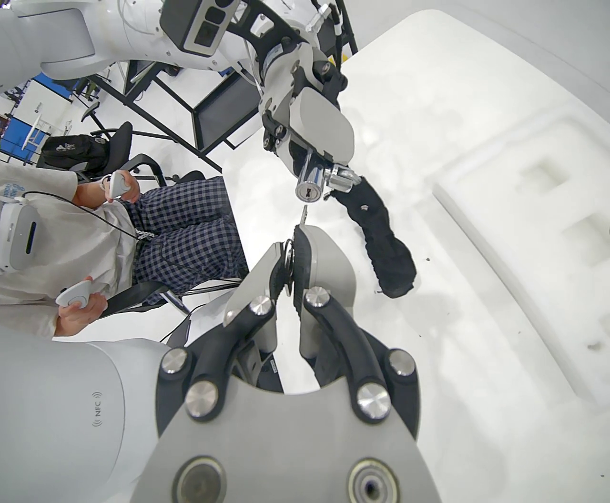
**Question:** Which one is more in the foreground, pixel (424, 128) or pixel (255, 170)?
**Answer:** Pixel (424, 128)

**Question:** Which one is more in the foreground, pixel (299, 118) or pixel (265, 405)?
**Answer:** Pixel (265, 405)

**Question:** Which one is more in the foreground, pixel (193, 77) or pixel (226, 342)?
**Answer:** Pixel (226, 342)

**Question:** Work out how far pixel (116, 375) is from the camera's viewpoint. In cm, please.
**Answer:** 29.2 centimetres

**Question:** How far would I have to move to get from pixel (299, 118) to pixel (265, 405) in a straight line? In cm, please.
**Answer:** 15.4 centimetres

